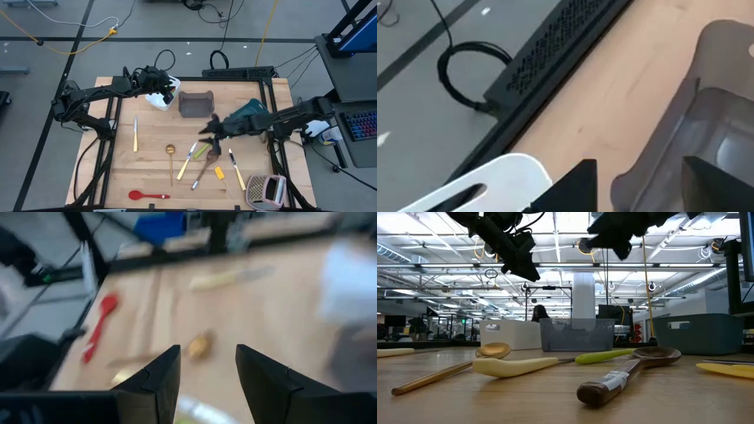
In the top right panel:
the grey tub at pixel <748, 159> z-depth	13 in
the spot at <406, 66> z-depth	63 in
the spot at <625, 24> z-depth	17 in
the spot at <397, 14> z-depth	70 in
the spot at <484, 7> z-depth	69 in
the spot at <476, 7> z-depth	69 in
